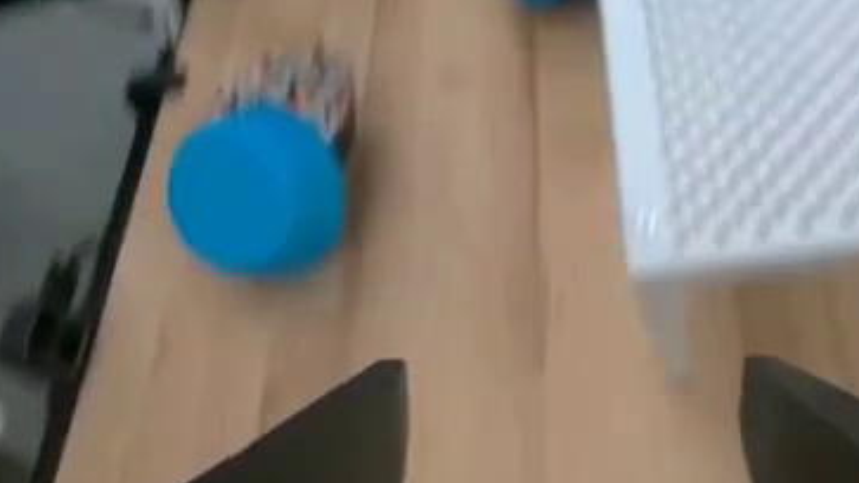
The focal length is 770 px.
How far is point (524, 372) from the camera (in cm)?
45.2
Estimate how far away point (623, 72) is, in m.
0.363
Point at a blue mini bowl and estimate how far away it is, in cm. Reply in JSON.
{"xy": [259, 171], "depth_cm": 47.0}
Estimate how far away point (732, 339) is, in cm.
42.7
